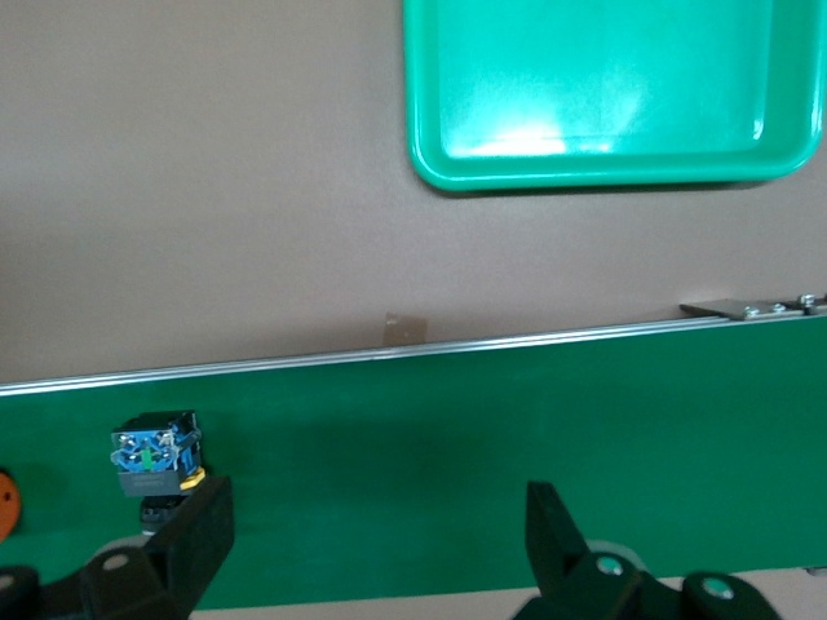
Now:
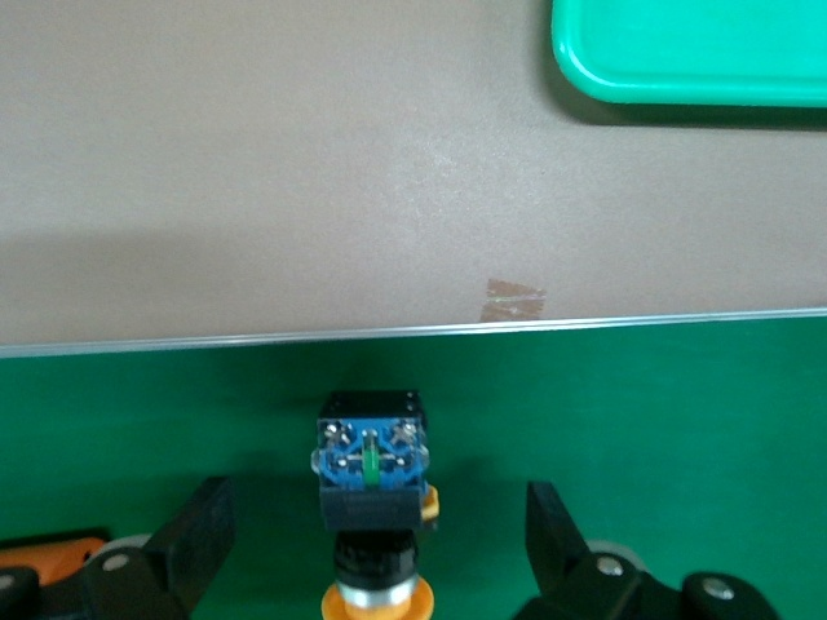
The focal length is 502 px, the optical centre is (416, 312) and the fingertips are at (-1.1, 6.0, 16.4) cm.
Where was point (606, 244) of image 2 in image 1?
[470, 284]
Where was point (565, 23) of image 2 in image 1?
[415, 140]
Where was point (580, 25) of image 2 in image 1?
[428, 138]
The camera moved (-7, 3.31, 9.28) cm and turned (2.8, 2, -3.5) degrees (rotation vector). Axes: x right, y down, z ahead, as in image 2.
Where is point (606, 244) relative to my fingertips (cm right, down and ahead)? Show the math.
Same point in image 1: (470, 284)
Lens distortion: small
Corrected for the turn = (470, 284) rotated by (-2.8, -2, 3.5) degrees = (453, 311)
Disparity in x = 453 - 606 = -153 px
Pixels from centre = 453 - 416 = 37 px
Depth = (focal length * move right - pixels from centre * move ahead) / disparity = (502 * (-7) - 37 * 9.28) / (-153) = (-3514 - 343.36) / (-153) = -3857.36 / (-153) = 25.2 cm
Right of the camera = (x - centre x) * depth / focal length = (606 - 416) * 25.2 / 502 = 9.5 cm
Down from the camera = (y - centre y) * depth / focal length = (244 - 312) * 25.2 / 502 = -3.4 cm
From the fingertips = (right, down, depth) - fingertips = (9.5, -3.4, 25.2) - (-1.1, 6.0, 16.4) = (10.6, -9.4, 8.8) cm
Would closing now pinch that exact spot? no
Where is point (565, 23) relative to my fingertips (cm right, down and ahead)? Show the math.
Same point in image 1: (415, 140)
Lens distortion: small
Corrected for the turn = (415, 140) rotated by (-2.8, -2, 3.5) degrees = (407, 167)
Disparity in x = 407 - 565 = -158 px
Pixels from centre = 407 - 416 = -9 px
Depth = (focal length * move right - pixels from centre * move ahead) / disparity = (502 * (-7) - (-9) * 9.28) / (-158) = (-3514 - (-83.52)) / (-158) = -3430.48 / (-158) = 21.7 cm
Right of the camera = (x - centre x) * depth / focal length = (565 - 416) * 21.7 / 502 = 6.4 cm
Down from the camera = (y - centre y) * depth / focal length = (23 - 312) * 21.7 / 502 = -12.5 cm
From the fingertips = (right, down, depth) - fingertips = (6.4, -12.5, 21.7) - (-1.1, 6.0, 16.4) = (7.5, -18.5, 5.3) cm
Would closing now pinch that exact spot? no
